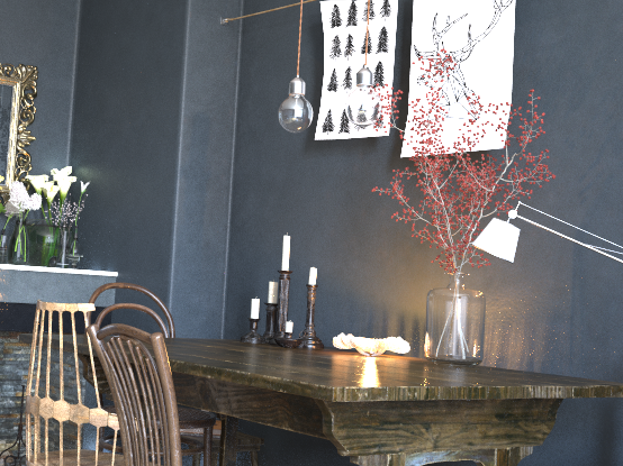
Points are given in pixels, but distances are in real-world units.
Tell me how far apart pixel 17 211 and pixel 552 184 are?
2791mm

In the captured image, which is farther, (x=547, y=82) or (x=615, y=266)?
(x=547, y=82)

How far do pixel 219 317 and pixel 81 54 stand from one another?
172 cm

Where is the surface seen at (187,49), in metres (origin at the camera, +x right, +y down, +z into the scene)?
(-0.56, -0.83, 4.44)

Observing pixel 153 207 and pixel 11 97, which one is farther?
pixel 11 97

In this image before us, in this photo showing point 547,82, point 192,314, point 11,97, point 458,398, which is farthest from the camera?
point 11,97

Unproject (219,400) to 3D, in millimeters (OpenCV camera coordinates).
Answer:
(-259, 473, 2812)

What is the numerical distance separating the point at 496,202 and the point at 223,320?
1806 mm

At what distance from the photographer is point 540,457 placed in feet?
10.5

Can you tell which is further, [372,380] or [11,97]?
[11,97]

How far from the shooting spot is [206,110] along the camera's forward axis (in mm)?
4506

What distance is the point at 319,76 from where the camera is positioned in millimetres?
4172

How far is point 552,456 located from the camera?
10.4ft

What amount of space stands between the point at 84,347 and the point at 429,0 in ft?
5.68

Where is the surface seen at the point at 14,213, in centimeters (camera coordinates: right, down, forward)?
(-151, -10, 496)

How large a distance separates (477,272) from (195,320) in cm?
150

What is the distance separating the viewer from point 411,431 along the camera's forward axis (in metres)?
2.48

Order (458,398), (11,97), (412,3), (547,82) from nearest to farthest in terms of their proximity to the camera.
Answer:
(458,398) < (547,82) < (412,3) < (11,97)

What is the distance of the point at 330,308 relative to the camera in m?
4.00

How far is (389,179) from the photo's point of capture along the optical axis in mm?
3807

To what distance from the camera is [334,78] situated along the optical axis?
155 inches

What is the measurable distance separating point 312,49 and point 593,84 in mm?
1403

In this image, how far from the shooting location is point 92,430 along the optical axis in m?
4.71
